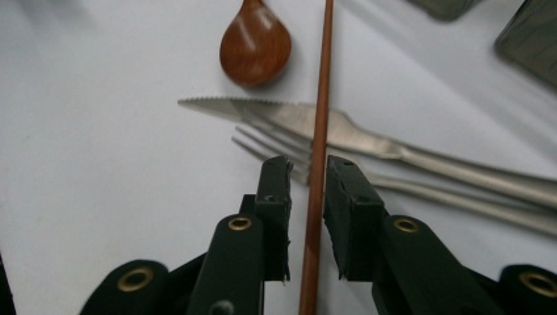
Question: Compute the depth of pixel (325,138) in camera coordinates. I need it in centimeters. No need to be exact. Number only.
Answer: 14

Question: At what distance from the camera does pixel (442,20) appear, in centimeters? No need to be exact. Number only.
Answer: 17

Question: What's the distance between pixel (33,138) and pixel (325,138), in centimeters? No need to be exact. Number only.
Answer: 18

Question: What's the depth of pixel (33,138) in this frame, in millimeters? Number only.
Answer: 174

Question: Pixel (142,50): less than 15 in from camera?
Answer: Yes

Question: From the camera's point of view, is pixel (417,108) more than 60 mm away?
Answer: Yes

